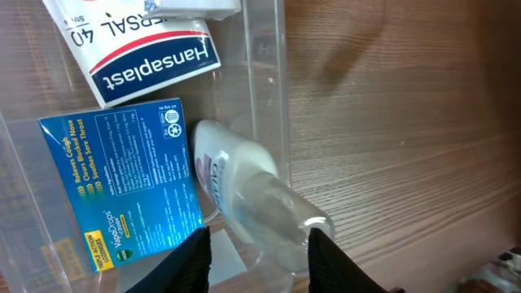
**If I want the fingers aimed exactly at the container @ (x=234, y=94), how do I shift them without going forward?**
left 0.022 m / up 0.013 m

**If I want the fingers aimed exactly at the bottle, how do I shift them without going forward?**
left 0.015 m / up 0.004 m

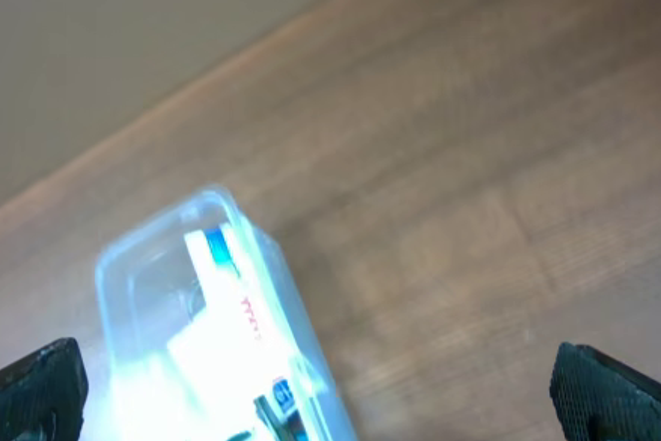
**If I want the fingers aimed exactly at the container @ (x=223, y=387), how do I shift them without going forward?**
left 0.081 m / down 0.216 m

